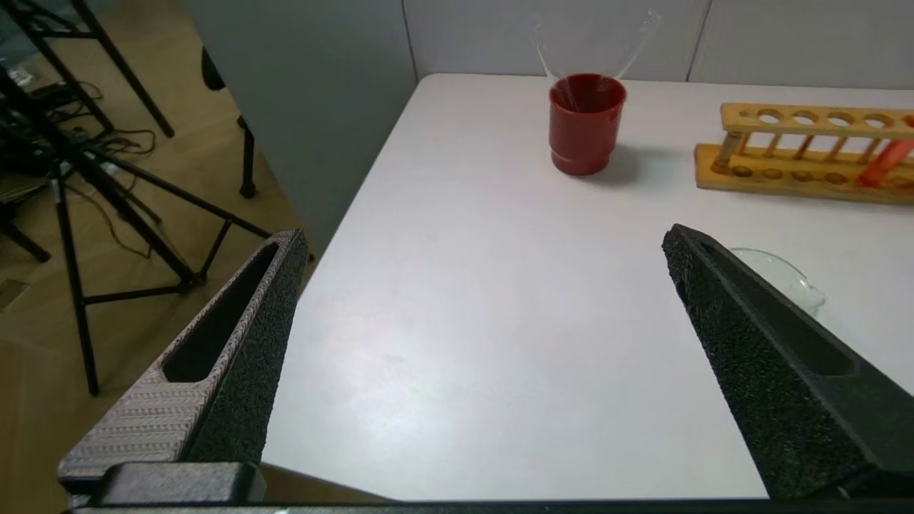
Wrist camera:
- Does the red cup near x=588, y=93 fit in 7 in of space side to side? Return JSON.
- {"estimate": true}
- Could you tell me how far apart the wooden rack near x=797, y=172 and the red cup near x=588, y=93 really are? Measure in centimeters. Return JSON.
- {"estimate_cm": 24}
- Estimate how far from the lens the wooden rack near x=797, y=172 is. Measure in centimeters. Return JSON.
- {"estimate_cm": 49}
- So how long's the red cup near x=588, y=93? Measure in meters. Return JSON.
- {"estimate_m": 0.11}
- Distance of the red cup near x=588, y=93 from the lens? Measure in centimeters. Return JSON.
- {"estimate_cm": 54}
